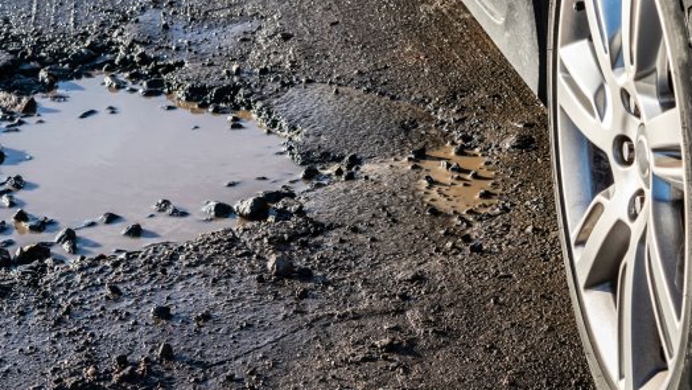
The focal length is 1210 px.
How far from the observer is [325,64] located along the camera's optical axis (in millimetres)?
4762

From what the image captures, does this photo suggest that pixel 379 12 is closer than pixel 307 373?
No

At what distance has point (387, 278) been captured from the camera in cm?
345

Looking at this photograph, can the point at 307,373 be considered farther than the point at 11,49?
No

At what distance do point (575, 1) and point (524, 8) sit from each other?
0.46 m

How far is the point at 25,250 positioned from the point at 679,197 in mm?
2076

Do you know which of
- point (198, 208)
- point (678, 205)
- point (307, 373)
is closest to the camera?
point (678, 205)

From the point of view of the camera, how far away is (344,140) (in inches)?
166

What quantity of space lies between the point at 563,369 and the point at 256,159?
1.53 m

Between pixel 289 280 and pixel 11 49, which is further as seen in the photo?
pixel 11 49

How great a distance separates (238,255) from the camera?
3607 millimetres

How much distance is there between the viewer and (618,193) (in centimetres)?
264

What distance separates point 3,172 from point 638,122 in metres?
2.43

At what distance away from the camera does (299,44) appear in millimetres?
4937

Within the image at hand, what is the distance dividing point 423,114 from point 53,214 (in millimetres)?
1349

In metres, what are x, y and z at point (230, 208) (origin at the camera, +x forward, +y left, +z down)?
(3.87, 0.37, 0.04)

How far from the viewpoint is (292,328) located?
3255 mm

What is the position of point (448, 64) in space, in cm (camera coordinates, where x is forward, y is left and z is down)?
(474, -40, -51)

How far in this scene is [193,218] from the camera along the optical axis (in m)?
3.85

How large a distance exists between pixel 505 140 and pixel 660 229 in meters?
1.80

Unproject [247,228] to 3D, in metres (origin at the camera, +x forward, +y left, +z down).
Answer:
(3.75, 0.30, 0.10)

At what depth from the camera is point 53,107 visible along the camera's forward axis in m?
4.59

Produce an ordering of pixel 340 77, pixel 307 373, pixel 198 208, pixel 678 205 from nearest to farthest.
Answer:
pixel 678 205 → pixel 307 373 → pixel 198 208 → pixel 340 77
